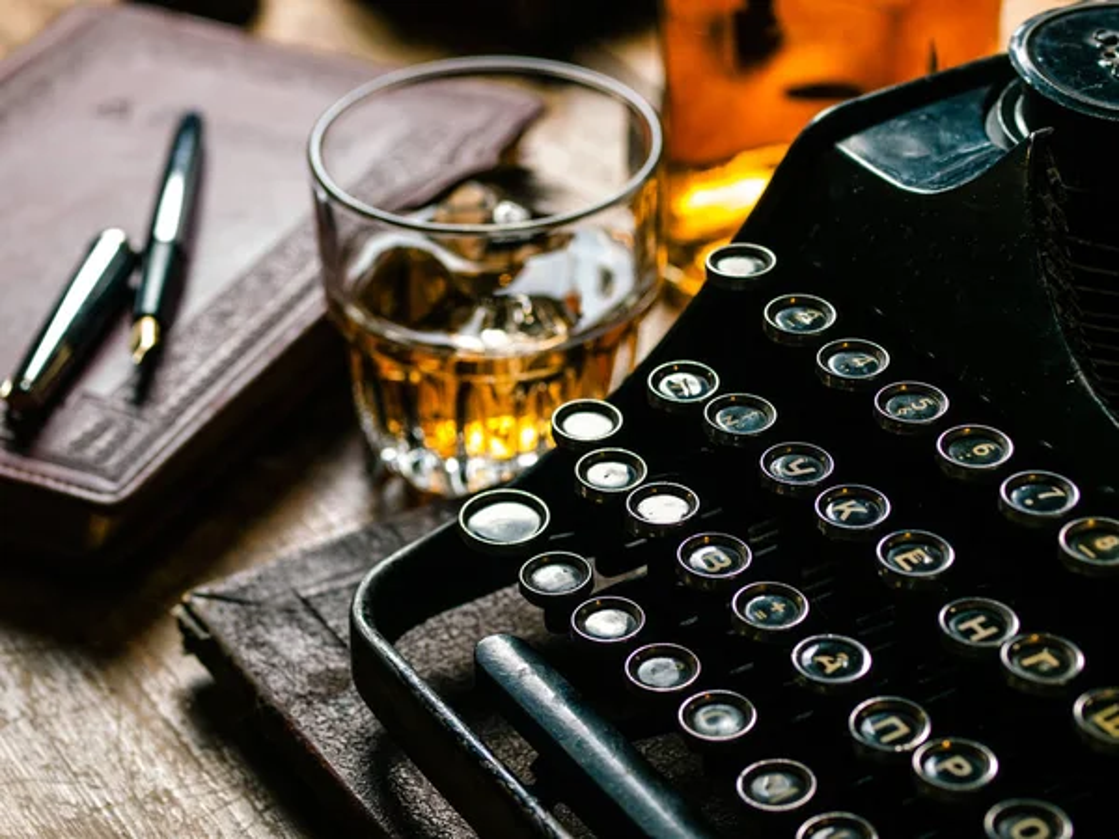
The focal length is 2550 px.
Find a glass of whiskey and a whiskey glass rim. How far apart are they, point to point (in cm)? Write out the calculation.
Glass of whiskey: pixel (483, 254), depth ≈ 63.3 cm
Whiskey glass rim: pixel (495, 71), depth ≈ 65.2 cm
Offset in the image plane ≈ 4.8 cm
Depth offset = 65.2 − 63.3 = 1.9 cm
Total distance = √(offset in the image plane² + depth offset²) = √(4.8² + 1.9²) = 5.2 cm
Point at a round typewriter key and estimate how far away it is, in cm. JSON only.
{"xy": [502, 521], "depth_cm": 54.9}
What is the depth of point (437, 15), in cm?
83.0
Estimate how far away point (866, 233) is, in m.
0.55
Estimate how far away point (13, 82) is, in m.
0.75
